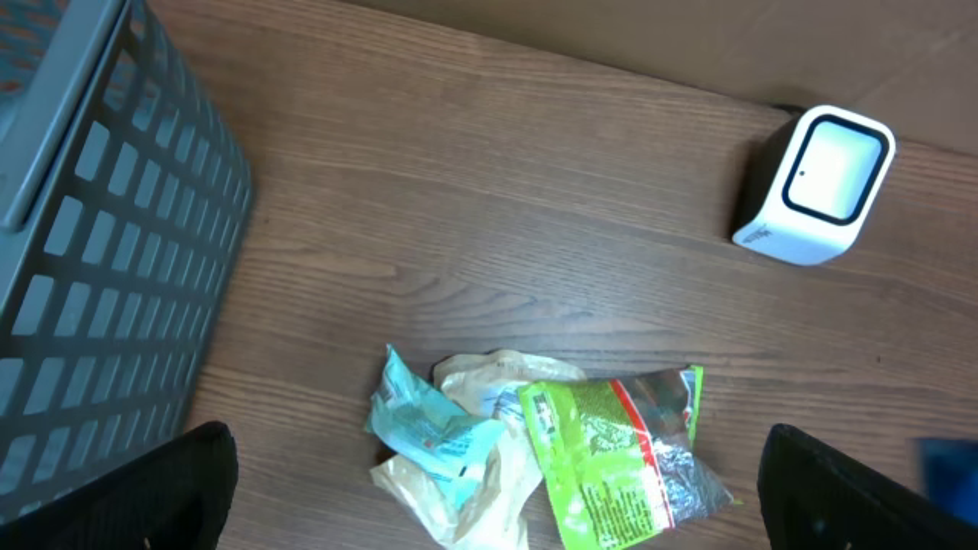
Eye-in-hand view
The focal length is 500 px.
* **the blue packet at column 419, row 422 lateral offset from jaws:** Left by 5.5 centimetres.
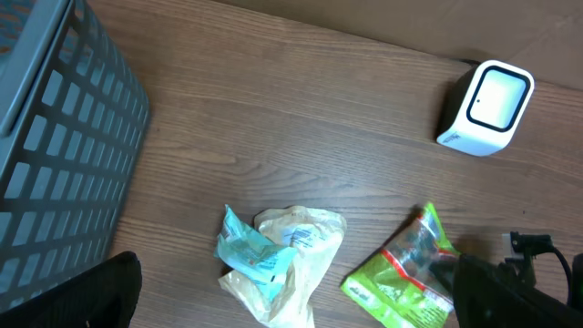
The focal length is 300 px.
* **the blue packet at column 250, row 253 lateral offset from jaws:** Left by 5.4 centimetres.
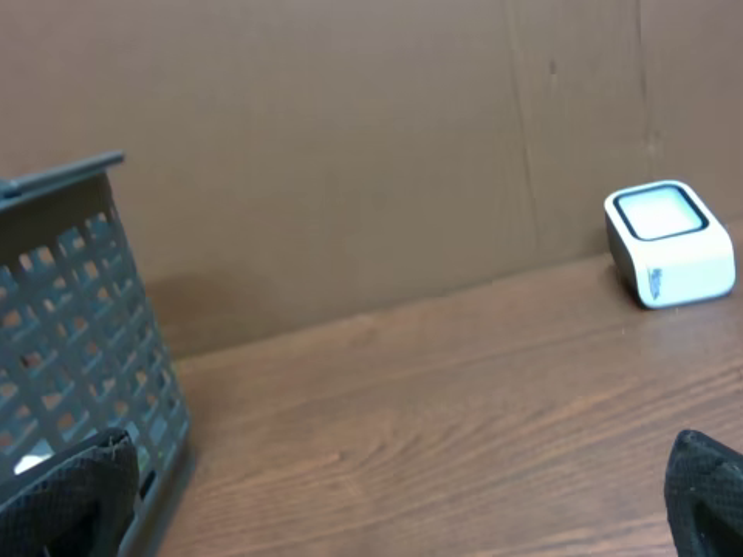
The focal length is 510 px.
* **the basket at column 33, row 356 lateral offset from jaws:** Left by 20.8 centimetres.
